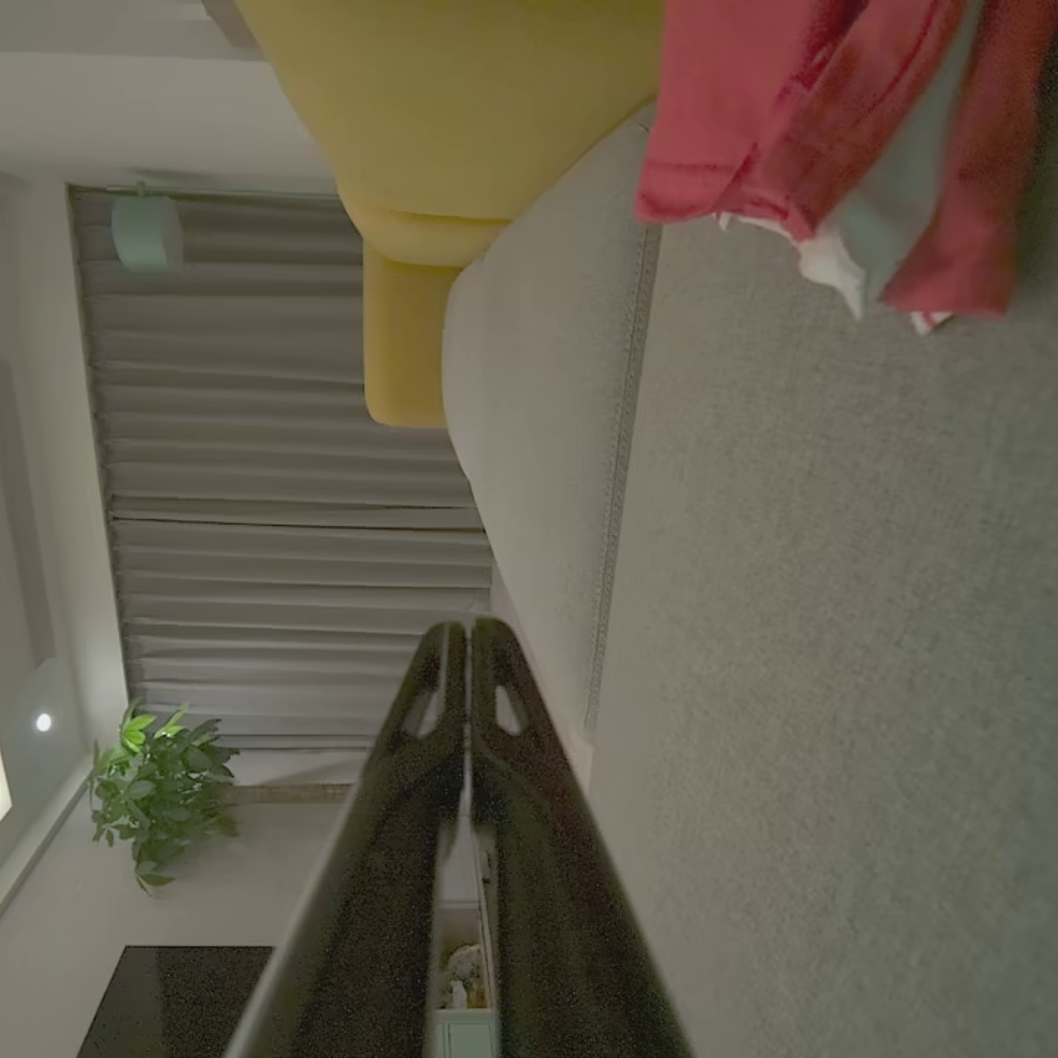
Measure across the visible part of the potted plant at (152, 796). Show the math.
Actual size ≈ 77.4 cm
Edges: (95, 838), (222, 746)
Size in the image = √((222 − 95)² + (838 − 746)²) = 157 px
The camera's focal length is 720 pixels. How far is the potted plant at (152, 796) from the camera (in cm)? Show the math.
Distance = focal length × actual size / size in the image = 720 × 77.4 / 157 = 355.0 cm
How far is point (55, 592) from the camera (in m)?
3.891
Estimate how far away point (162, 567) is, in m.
3.924
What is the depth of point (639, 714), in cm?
33.8
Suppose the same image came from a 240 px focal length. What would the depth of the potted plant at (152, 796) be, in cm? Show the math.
Distance = focal length × actual size / size in the image = 240 × 77.4 / 157 = 118.3 cm
